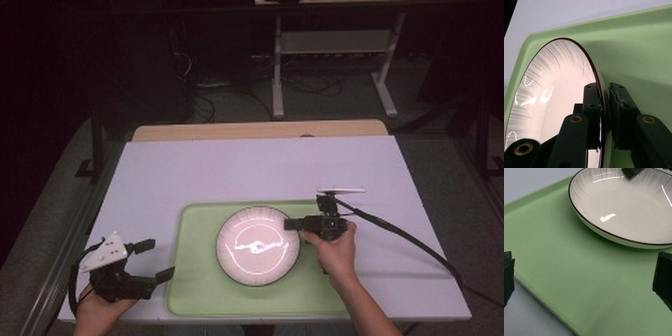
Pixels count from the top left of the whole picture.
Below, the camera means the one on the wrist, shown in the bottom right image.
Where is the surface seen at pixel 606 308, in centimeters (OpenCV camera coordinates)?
(1.8, 5.6, 18.4)

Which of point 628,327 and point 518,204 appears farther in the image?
point 518,204

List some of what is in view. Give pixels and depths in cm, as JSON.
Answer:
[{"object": "tray", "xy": [558, 271], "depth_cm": 20.0}, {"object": "plate", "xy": [641, 204], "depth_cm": 30.5}]

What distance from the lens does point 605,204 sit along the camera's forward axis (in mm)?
290

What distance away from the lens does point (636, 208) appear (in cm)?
29.7

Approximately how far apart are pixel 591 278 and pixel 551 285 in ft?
0.15

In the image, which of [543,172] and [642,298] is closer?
[642,298]

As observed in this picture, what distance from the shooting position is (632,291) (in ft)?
0.66

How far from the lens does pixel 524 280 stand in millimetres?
175

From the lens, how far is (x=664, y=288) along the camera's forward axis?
9.3 centimetres

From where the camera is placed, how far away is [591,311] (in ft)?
0.59

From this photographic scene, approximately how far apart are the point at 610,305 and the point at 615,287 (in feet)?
0.08

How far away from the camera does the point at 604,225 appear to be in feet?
0.85

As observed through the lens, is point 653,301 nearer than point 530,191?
Yes

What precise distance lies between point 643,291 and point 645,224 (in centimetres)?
11.4

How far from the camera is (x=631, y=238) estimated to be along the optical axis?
251 mm

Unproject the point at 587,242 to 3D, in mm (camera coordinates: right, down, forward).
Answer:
(-1, -12, 237)
